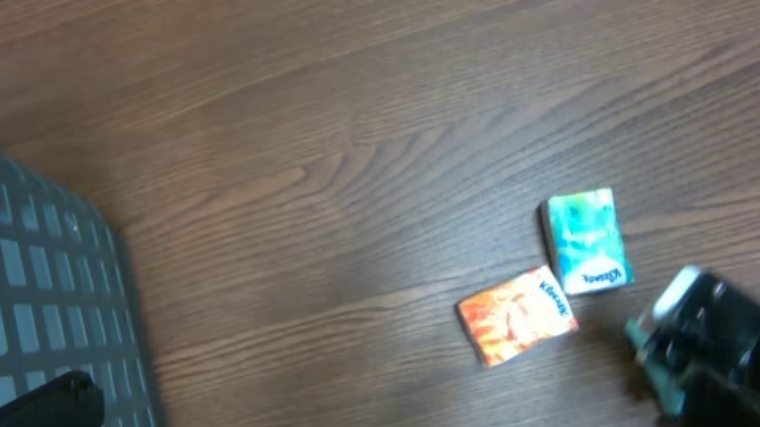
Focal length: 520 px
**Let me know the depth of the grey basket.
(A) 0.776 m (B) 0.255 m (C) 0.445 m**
B

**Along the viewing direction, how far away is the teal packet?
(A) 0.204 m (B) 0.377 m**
B

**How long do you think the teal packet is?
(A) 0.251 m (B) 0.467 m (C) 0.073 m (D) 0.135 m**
C

